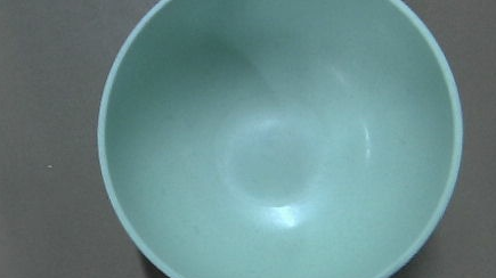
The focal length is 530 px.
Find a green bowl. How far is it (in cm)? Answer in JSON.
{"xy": [277, 131], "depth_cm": 24.9}
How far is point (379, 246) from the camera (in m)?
0.21
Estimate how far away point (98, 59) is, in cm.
26.6
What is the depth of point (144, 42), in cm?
21.0
